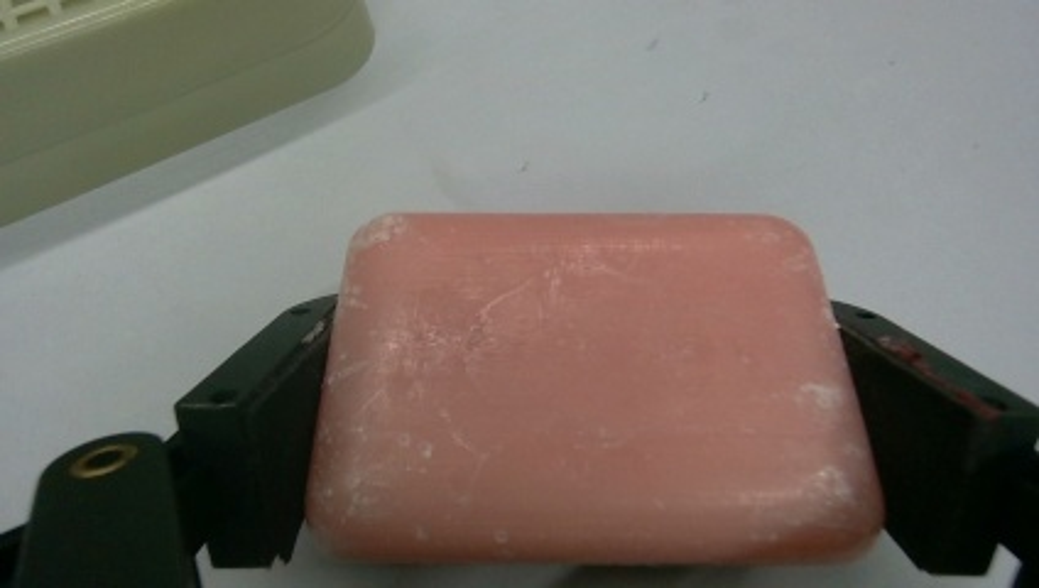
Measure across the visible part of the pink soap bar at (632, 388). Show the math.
Actual span: about 7.1 cm
Endpoints: (328, 386), (852, 390)
Apparent span = sqrt((852 - 328)^2 + (390 - 386)^2) = 524 px
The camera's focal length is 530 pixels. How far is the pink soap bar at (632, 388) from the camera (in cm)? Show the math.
Depth = focal length * actual span / apparent span = 530 * 7.1 / 524 = 7.2 cm
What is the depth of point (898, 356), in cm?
7.1
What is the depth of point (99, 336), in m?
0.107
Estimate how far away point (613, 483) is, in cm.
6.5
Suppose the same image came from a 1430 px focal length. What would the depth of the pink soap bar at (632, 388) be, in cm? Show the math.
Depth = focal length * actual span / apparent span = 1430 * 7.1 / 524 = 19.4 cm
